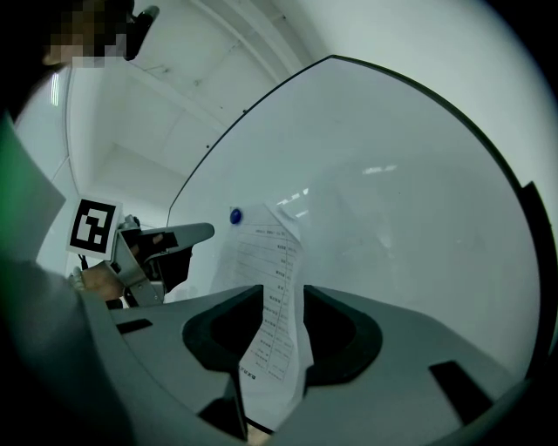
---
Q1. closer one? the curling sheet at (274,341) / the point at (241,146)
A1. The curling sheet at (274,341)

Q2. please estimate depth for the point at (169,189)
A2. 2.524 m

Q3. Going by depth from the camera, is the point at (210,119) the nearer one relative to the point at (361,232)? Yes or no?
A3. No

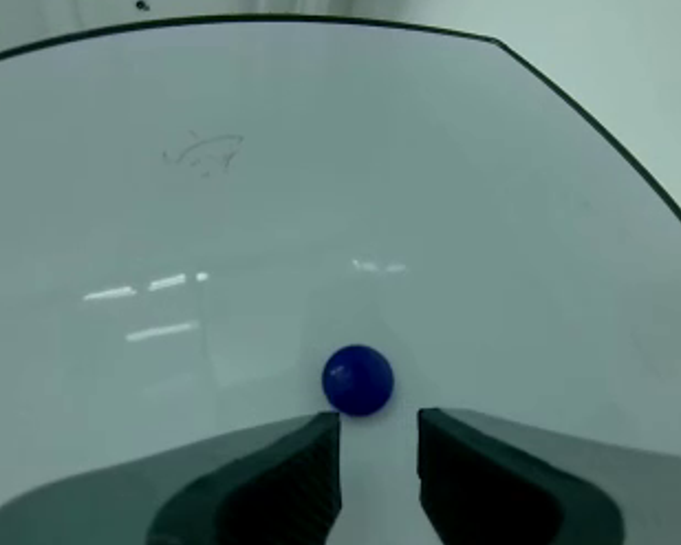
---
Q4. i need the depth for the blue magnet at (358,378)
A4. 0.129 m

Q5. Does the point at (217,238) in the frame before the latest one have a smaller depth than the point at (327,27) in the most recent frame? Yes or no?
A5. Yes

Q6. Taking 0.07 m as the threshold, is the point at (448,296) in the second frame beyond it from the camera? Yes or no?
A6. Yes

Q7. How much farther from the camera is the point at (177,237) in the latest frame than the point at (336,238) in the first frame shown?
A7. 0.028 m

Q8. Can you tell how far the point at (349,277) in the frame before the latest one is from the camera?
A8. 0.116 m

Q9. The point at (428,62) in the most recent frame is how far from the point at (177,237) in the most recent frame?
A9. 0.337 m

